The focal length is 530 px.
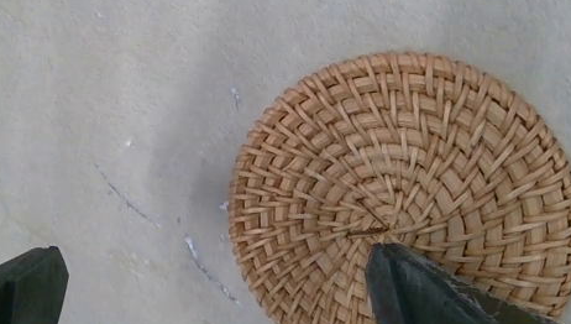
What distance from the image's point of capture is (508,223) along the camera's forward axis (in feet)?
0.47

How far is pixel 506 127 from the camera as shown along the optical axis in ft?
0.47

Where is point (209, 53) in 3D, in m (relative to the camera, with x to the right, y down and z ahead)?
(-0.025, -0.035, 0.171)

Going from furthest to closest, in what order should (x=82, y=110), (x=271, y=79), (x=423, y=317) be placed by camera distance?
(x=82, y=110) > (x=271, y=79) > (x=423, y=317)

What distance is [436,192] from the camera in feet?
0.49

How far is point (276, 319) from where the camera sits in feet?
0.56

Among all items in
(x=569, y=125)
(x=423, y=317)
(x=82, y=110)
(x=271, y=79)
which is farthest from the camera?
(x=82, y=110)

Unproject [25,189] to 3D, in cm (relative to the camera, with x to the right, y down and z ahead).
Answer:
(-10.5, 1.1, 20.6)

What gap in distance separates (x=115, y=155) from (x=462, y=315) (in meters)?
0.14

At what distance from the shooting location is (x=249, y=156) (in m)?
0.17

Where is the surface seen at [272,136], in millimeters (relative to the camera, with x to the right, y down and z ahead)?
(-4, -8, 162)

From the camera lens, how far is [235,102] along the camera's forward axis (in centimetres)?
17.0

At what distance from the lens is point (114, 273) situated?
0.20m

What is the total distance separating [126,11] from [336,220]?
0.10 metres

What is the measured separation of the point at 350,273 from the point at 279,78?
0.06 metres

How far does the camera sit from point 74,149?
0.19 metres

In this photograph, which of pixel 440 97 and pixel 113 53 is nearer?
pixel 440 97

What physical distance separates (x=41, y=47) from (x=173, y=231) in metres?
0.09

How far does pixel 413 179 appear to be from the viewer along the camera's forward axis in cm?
15.0

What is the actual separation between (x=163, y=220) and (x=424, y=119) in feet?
0.31

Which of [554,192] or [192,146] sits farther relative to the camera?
[192,146]

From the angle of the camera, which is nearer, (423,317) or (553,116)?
(423,317)
